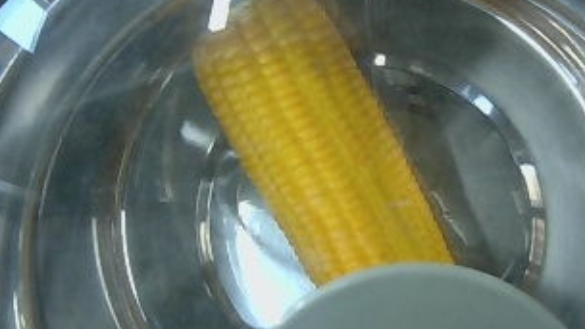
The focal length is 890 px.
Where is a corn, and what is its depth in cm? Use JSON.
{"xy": [308, 129], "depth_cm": 28.9}
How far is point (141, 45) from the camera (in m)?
0.270
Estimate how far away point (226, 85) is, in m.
0.292
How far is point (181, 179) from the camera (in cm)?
32.4
